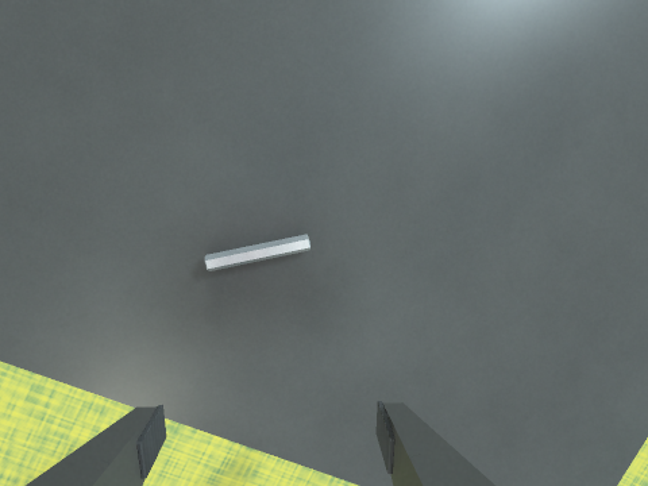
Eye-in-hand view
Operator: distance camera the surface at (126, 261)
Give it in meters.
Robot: It's about 0.133 meters away.
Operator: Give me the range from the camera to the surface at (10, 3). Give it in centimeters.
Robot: 11.2 centimeters from the camera.
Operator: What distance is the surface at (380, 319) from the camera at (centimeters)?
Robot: I'd say 15.8 centimeters.
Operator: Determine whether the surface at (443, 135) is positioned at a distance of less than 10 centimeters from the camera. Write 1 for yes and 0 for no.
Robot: 0
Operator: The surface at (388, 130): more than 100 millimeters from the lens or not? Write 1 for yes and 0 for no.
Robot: 1
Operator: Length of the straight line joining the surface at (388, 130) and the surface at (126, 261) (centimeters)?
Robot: Straight line: 12.2 centimeters.
